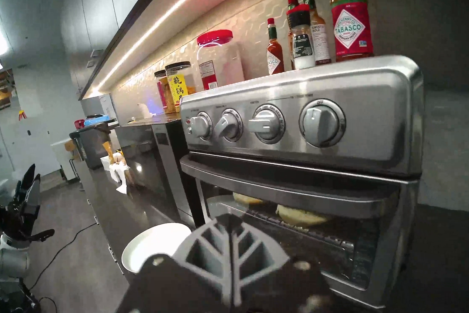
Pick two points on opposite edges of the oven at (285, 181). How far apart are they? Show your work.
Real span ≈ 28.7 cm
Edge pixels: (196, 180), (418, 183)
Apparent span = √((418 − 196)² + (183 − 180)²) = 222 px
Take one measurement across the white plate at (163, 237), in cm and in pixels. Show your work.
Real span ≈ 18.8 cm
Edge pixels: (121, 261), (189, 228)
Apparent span = √((189 − 121)² + (261 − 228)²) = 76 px
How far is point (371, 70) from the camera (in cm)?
15.9
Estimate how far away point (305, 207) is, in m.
0.204
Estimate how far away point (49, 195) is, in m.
4.046
